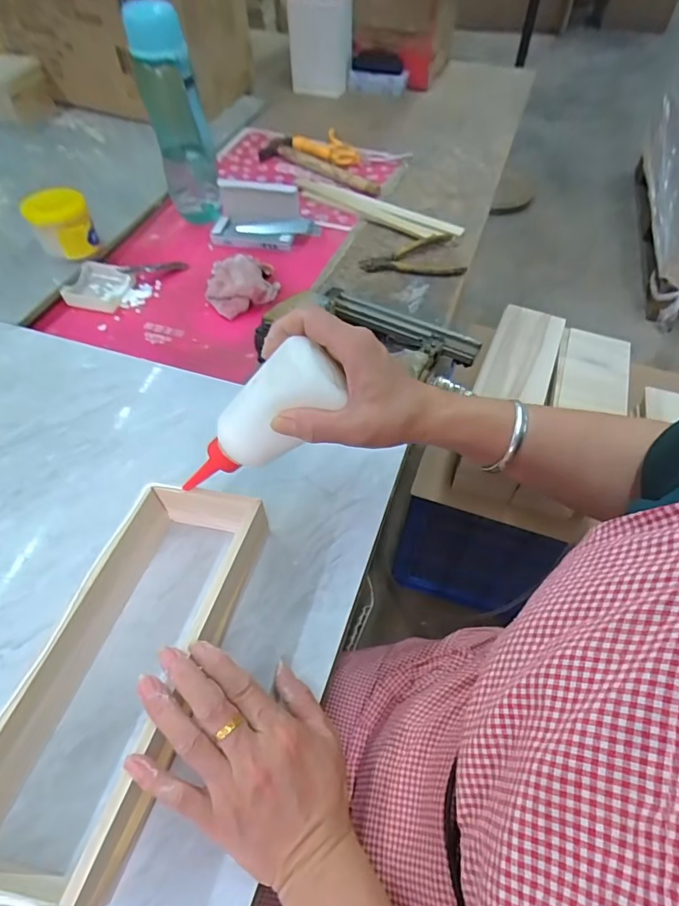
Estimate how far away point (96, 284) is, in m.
0.624
